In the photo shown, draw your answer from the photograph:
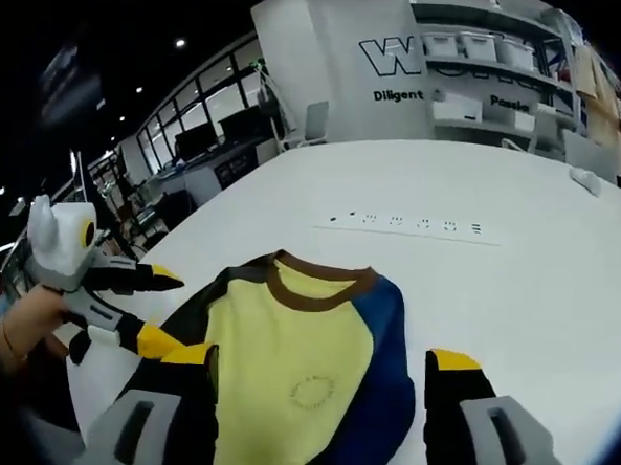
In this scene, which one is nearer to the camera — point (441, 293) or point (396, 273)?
point (441, 293)

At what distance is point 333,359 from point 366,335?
3.7 cm

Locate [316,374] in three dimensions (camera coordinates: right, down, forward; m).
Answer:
(0.005, 0.121, 0.161)

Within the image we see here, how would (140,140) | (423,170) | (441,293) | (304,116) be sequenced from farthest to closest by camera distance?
(140,140) > (304,116) > (423,170) > (441,293)

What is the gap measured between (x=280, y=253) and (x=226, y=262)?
0.347 feet

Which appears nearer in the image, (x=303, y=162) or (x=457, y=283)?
(x=457, y=283)

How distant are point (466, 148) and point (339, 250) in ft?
2.10

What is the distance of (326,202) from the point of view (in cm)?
43.3

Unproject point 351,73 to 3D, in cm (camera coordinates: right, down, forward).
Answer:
(42.3, -172.5, 190.8)

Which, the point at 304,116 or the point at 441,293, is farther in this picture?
the point at 304,116

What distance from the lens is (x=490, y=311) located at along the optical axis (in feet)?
0.51

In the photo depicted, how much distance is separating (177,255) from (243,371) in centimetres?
35.2

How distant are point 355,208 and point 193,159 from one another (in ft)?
8.46

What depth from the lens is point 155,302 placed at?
30.5 cm

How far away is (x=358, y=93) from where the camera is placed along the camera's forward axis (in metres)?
2.02

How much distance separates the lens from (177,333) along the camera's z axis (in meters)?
0.22

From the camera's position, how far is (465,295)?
0.18 meters

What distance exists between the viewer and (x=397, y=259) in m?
0.26

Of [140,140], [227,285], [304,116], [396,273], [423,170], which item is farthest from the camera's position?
[140,140]

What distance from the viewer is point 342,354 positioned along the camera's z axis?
0.17m

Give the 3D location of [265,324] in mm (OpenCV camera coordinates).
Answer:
(-49, 98, 220)

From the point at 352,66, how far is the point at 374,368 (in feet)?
8.48

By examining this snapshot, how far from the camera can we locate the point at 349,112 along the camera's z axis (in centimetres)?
217.8
